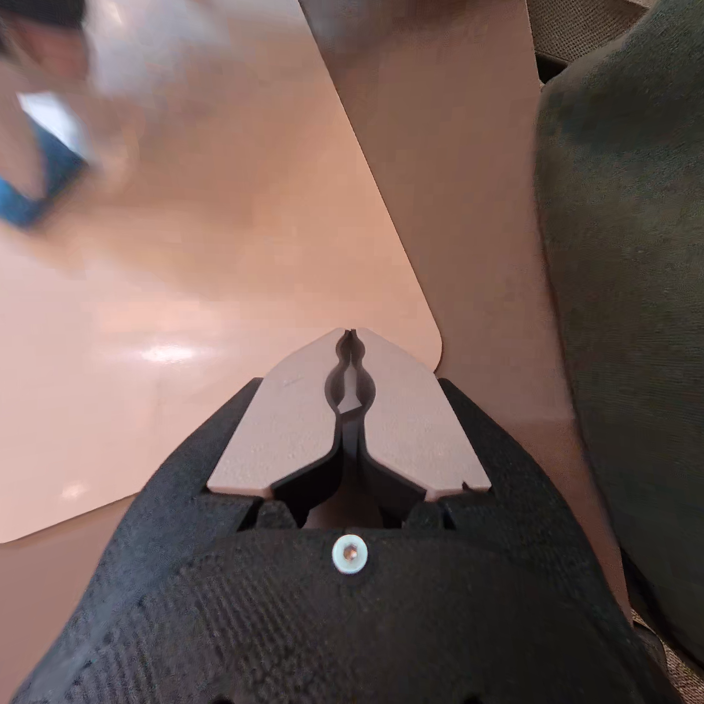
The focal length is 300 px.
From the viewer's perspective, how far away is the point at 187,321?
14.7 cm

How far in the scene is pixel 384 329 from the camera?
0.494 ft

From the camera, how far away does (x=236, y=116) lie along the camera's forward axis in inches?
6.56

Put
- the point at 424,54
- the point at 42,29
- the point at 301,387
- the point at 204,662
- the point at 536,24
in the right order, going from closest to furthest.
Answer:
1. the point at 204,662
2. the point at 301,387
3. the point at 42,29
4. the point at 424,54
5. the point at 536,24

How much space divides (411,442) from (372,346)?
0.152 ft

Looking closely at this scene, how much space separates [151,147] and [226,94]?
0.05 metres

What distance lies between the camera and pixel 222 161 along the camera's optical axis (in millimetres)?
162

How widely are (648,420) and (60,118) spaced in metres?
0.32

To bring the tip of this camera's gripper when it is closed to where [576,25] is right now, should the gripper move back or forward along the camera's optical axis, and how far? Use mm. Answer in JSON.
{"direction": "forward", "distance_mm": 119}

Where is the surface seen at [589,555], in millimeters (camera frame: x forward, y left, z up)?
(54, -43, -37)

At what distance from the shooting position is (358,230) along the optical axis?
6.24 inches

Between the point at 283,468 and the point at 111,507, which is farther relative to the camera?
the point at 111,507

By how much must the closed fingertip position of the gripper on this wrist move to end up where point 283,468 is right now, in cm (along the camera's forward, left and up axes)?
(-7.7, 1.5, -3.6)

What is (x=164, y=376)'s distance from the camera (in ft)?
0.47

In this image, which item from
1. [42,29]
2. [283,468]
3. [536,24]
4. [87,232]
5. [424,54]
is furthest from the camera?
[536,24]

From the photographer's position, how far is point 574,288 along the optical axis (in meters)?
0.15

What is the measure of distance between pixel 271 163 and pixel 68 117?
0.375 feet

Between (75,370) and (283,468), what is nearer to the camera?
(283,468)

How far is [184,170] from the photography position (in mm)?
160

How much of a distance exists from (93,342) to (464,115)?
23.5cm

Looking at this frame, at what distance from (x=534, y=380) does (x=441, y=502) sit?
115 mm

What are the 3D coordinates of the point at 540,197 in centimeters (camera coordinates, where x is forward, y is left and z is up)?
(16.7, -10.6, 8.7)

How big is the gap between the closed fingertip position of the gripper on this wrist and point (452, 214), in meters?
0.09

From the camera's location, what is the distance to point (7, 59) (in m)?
0.10

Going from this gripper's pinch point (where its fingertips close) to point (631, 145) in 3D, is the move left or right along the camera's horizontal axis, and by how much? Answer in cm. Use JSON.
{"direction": "right", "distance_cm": 12.4}

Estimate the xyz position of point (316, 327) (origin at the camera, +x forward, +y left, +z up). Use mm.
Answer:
(149, 18, 12)

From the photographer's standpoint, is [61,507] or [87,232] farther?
[87,232]
